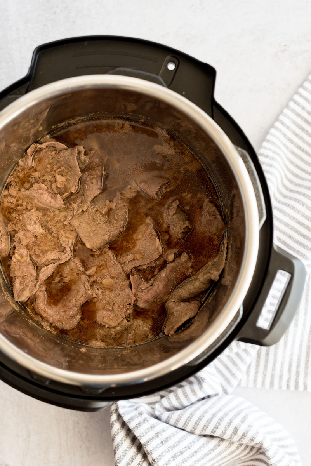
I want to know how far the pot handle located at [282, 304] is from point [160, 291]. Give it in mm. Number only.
112
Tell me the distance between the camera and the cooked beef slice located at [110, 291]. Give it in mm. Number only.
489
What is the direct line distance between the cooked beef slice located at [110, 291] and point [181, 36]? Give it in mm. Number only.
266
